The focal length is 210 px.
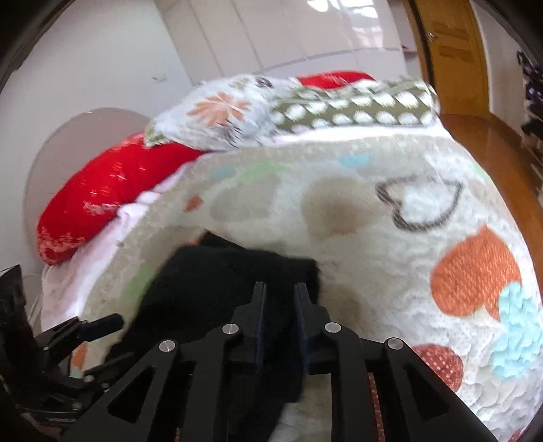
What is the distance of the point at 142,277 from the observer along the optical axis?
0.293m

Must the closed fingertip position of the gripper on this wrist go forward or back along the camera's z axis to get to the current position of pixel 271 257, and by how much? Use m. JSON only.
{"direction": "forward", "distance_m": 0.045}

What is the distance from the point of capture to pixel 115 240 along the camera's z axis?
18.15 inches

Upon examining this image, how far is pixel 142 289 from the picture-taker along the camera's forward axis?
271 millimetres

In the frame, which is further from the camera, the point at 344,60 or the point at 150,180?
the point at 344,60

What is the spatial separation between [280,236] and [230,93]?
56.6 cm

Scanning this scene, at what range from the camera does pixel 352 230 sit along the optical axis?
0.217 metres

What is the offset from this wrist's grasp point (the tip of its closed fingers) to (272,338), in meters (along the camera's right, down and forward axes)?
(-0.004, 0.035, 0.002)

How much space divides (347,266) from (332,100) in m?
0.400

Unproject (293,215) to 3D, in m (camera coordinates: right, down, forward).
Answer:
(0.022, -0.025, 0.269)

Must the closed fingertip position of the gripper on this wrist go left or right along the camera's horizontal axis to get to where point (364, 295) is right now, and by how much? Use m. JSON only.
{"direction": "right", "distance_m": 0.072}

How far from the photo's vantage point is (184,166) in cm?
62.8

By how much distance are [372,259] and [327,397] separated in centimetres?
12.6

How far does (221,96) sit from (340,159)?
0.469m

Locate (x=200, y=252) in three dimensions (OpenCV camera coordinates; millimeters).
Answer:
(-78, 19, 205)

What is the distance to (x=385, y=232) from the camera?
7.65 inches

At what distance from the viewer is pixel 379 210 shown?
218 mm

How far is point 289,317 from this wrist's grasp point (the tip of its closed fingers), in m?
0.025

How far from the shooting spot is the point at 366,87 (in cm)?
42.3

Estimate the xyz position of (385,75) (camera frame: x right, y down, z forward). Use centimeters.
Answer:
(93.9, -136.1, 122.0)

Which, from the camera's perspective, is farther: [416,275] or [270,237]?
[270,237]

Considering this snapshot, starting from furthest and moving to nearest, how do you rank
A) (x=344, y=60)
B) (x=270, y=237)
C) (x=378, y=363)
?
(x=344, y=60) → (x=270, y=237) → (x=378, y=363)

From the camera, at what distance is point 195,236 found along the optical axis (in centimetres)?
31.8

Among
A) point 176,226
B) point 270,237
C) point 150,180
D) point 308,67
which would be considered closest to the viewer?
point 270,237

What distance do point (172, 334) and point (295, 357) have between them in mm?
105

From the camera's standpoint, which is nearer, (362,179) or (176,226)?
(362,179)

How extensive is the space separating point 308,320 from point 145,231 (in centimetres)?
44.2
